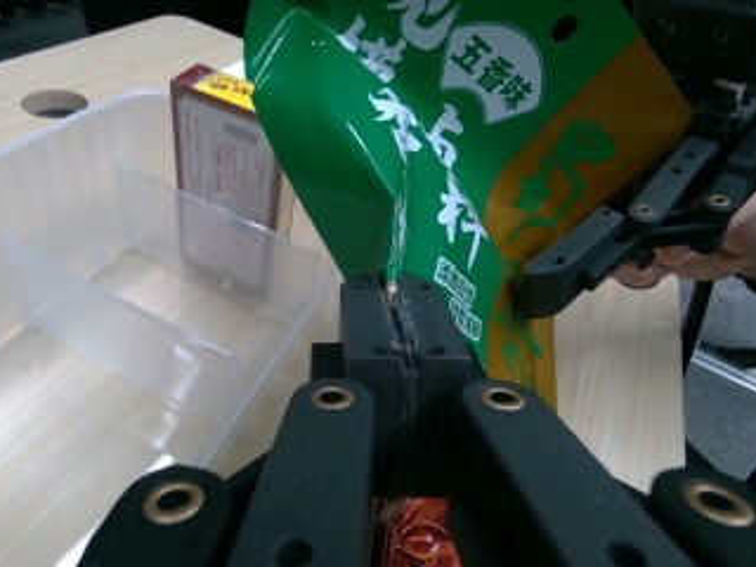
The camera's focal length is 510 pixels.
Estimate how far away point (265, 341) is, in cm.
29.1
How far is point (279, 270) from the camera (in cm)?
27.6
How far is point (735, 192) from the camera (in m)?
0.17
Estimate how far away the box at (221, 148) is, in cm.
23.6
